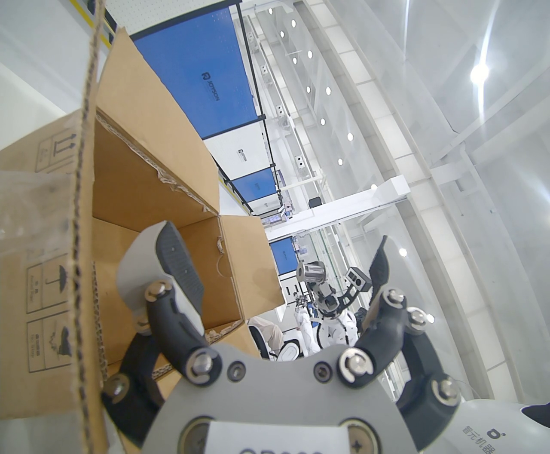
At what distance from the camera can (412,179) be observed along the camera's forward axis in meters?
4.565

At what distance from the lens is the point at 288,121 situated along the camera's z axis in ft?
23.140

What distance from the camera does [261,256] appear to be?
507 millimetres

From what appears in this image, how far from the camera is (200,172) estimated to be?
0.385 metres

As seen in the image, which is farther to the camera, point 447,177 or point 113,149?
point 447,177

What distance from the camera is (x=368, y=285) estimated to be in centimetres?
50.8

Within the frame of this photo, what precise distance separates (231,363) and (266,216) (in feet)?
19.137

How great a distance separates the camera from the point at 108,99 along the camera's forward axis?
0.184 meters

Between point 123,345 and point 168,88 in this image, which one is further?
point 168,88

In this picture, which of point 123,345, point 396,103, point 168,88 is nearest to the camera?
point 123,345

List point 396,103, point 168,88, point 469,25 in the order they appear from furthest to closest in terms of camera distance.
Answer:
1. point 396,103
2. point 469,25
3. point 168,88

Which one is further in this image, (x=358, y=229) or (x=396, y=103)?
(x=358, y=229)

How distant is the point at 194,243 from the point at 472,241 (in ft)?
18.773

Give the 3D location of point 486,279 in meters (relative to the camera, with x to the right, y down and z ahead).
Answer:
(4.482, 1.151, 4.172)

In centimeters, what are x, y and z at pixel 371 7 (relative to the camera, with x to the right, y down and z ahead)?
(218.4, -527.0, 445.5)

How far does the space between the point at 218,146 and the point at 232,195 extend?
50.78 inches

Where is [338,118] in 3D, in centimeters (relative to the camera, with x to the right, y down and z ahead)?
(182.0, -337.6, 631.1)

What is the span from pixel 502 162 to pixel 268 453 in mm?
5368

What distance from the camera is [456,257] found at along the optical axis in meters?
4.265

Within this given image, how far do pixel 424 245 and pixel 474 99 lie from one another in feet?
10.080

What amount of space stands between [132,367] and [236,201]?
14.999 feet

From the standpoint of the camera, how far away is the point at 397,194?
4.479 meters

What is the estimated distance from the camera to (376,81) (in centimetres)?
507.7
